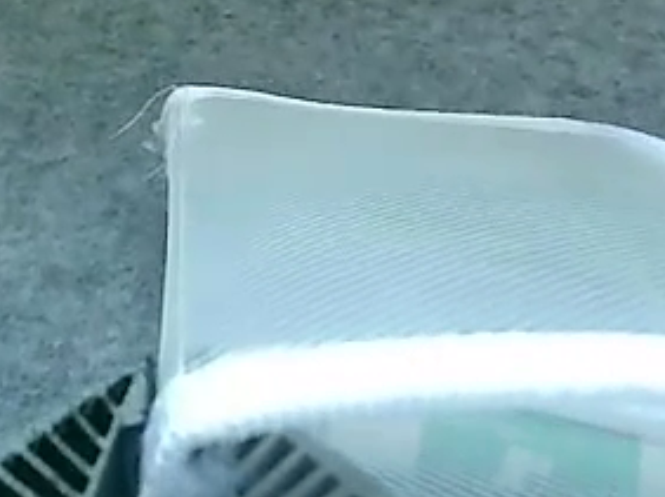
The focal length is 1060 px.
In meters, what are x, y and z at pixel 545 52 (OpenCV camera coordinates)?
(0.071, -0.065, 0.368)

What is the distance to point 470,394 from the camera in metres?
0.11

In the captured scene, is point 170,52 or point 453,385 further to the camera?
point 170,52

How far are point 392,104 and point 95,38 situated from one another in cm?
10.8

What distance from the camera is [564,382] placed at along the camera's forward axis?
0.378 ft

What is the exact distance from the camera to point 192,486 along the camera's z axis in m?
0.11

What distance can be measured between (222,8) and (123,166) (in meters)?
0.08

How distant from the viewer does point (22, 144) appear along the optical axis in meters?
0.33

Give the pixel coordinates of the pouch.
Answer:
[574,472]

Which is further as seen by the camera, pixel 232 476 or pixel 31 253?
pixel 31 253

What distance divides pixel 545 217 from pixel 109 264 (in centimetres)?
12.1

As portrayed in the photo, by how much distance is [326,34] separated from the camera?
372 mm

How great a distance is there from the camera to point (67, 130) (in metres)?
0.34

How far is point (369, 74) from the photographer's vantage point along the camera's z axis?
0.36 m

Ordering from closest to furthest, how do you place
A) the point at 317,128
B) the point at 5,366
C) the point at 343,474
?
the point at 343,474 → the point at 5,366 → the point at 317,128

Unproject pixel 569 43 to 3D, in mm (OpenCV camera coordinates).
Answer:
(79, -69, 371)

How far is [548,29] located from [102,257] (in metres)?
0.17

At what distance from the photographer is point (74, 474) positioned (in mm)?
109
